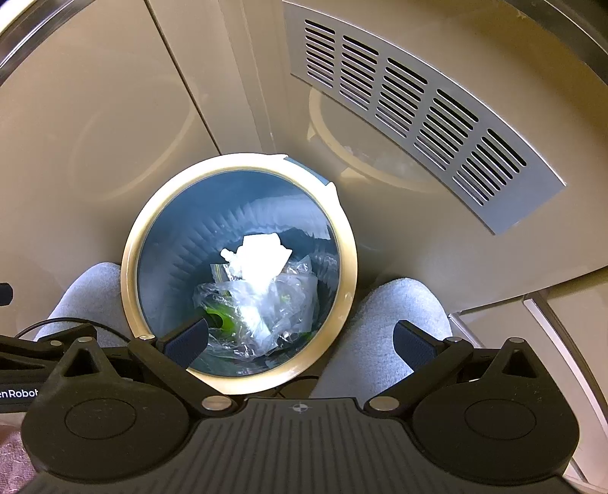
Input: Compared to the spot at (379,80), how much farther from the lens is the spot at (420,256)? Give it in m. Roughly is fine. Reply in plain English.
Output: Around 0.12 meters deeper.
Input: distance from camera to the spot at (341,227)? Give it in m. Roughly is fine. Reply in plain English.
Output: Its depth is about 0.28 meters.
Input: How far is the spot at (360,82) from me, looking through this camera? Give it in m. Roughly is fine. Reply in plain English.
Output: About 0.14 meters from the camera.
